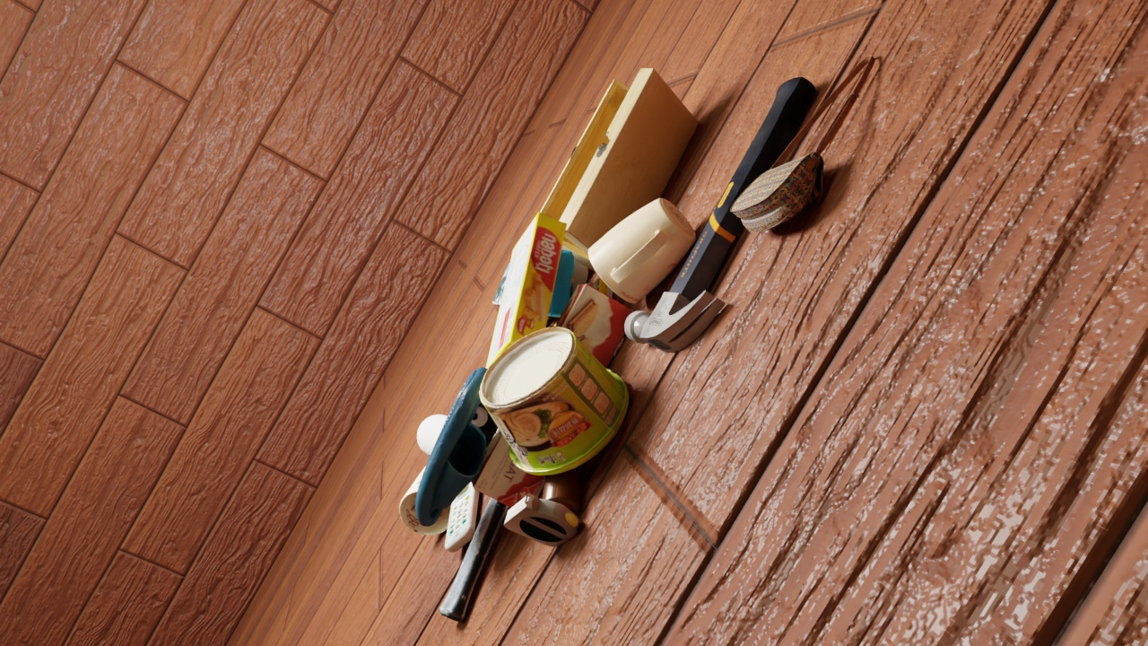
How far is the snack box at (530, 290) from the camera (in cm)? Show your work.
Edges: (545, 214), (486, 367)
Physical span across the view ≈ 19.8 cm
Apparent span = √((545 - 486)² + (367 - 214)²) = 164 px
Focal length ≈ 820 px
Depth = focal length · physical span / apparent span = 820 · 19.8 / 164 = 99.0 cm
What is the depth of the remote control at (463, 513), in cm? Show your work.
Edges: (468, 483), (457, 551)
Physical span across the view ≈ 9.5 cm
Apparent span = √((468 - 457)² + (551 - 483)²) = 69 px
Depth = focal length · physical span / apparent span = 820 · 9.5 / 69 = 112.9 cm
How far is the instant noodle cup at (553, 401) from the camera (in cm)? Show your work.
Edges: (500, 353), (598, 452)
Physical span across the view ≈ 14.7 cm
Apparent span = √((598 - 500)² + (452 - 353)²) = 139 px
Depth = focal length · physical span / apparent span = 820 · 14.7 / 139 = 86.7 cm
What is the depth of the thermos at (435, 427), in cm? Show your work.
Edges: (416, 439), (488, 417)
Physical span across the view ≈ 11.4 cm
Apparent span = √((488 - 416)² + (439 - 417)²) = 75 px
Depth = focal length · physical span / apparent span = 820 · 11.4 / 75 = 124.6 cm
